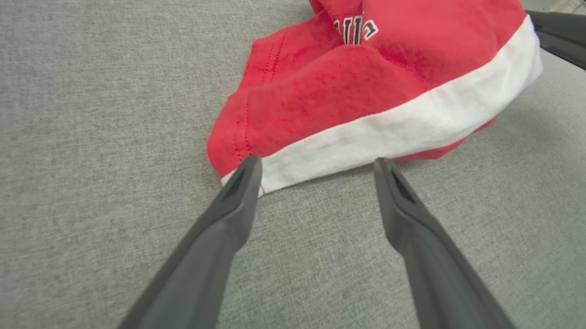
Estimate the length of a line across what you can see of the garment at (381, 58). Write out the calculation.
Actual size ≈ 19.1 cm
Edges: (238, 88), (533, 28)
Size in pixels = √((533 - 238)² + (88 - 28)²) = 301 px
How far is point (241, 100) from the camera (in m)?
0.136
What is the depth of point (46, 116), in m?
0.125
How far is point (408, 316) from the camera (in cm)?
13.6
